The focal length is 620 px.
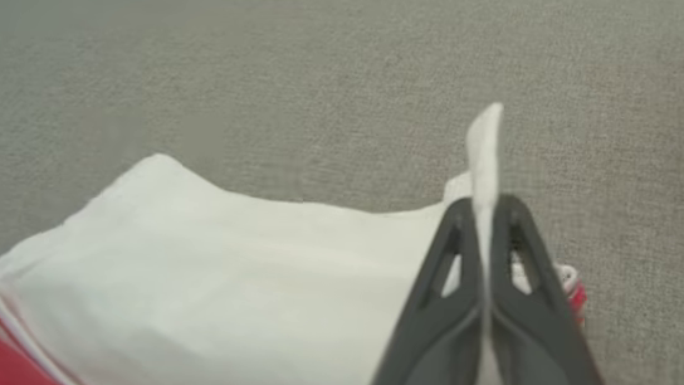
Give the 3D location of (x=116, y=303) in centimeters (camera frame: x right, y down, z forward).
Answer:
(-4.8, 2.4, 14.7)

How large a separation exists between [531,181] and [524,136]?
0.026 meters

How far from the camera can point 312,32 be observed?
34.0 centimetres

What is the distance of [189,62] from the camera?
344mm

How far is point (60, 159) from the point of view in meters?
0.306

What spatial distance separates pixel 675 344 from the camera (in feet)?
0.523

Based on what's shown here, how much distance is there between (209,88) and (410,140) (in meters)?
0.118

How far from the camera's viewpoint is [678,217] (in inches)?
7.35

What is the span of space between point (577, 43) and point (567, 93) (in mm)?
44

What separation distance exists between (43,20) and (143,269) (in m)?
0.349

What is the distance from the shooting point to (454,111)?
255 mm

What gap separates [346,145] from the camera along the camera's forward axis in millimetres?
257

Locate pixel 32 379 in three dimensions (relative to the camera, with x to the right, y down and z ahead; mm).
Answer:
(-75, 46, 171)

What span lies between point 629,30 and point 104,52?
289mm

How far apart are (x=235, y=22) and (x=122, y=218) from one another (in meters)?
0.233

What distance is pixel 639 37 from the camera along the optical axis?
26.6cm

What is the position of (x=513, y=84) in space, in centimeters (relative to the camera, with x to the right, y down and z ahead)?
(7.5, -4.7, 25.9)

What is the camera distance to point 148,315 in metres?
0.143
